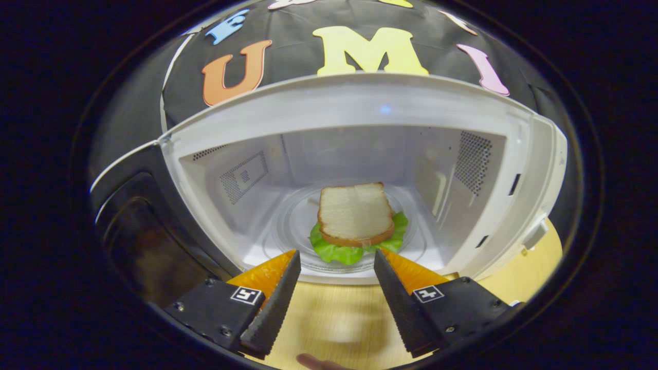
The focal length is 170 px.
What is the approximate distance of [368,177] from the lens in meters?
0.377

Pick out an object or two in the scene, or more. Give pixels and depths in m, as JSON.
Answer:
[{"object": "white boxy microwave oven", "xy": [359, 103], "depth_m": 0.073}, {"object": "sandwich", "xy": [355, 214], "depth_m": 0.238}]

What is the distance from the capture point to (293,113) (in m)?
0.079

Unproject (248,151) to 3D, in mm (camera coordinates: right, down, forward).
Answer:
(-142, -72, 247)

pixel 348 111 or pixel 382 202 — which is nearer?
pixel 348 111

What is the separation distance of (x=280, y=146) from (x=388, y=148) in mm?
233

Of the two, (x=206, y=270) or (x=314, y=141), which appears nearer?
(x=206, y=270)

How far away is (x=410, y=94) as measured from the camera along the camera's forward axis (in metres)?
0.065

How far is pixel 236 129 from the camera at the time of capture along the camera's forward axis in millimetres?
87

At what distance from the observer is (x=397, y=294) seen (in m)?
0.073

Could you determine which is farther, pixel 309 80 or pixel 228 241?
pixel 228 241

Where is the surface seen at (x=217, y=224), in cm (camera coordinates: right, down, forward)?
(-13.8, 4.9, 16.0)

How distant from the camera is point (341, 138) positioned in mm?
324

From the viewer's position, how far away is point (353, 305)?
0.166m

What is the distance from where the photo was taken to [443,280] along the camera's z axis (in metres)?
0.072

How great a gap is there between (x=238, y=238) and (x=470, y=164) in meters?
0.300

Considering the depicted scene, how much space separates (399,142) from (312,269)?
30.9 cm

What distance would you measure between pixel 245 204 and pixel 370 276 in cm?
21.8
